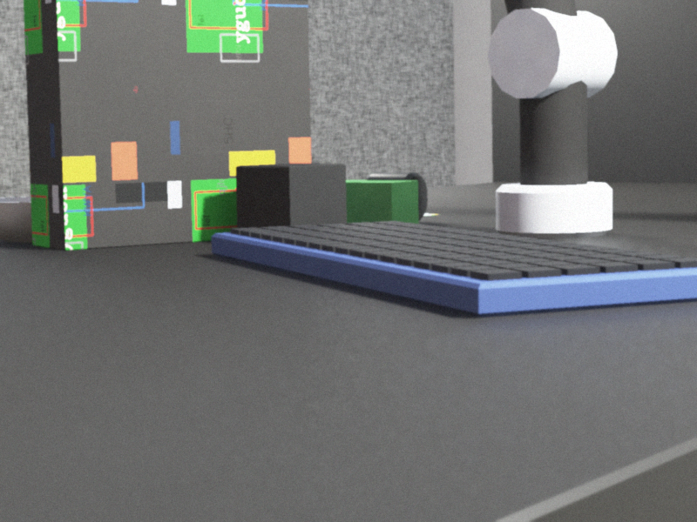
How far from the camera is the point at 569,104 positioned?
1.06m

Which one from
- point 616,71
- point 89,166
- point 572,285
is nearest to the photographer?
point 572,285

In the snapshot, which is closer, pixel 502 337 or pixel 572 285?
pixel 502 337

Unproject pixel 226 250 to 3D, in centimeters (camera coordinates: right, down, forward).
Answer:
(-7.4, -0.7, 94.0)

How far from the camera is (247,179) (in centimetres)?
105.2

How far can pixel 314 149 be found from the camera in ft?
15.85

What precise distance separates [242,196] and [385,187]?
15.3 centimetres

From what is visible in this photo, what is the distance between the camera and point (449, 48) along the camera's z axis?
5116 mm

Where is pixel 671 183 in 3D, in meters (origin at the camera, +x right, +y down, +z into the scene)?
(0.387, -0.093, 1.869)

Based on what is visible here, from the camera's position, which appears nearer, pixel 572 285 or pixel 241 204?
pixel 572 285

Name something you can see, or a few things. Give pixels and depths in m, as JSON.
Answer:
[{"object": "block", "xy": [290, 195], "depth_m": 1.025}]

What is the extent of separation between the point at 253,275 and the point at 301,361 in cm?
30.8

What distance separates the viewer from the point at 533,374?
0.50 metres

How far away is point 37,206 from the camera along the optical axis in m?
1.06

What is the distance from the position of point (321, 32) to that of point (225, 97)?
12.415 ft

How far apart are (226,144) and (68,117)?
11.9 cm

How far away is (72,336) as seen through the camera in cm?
60.8

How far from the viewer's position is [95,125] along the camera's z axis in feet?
3.39
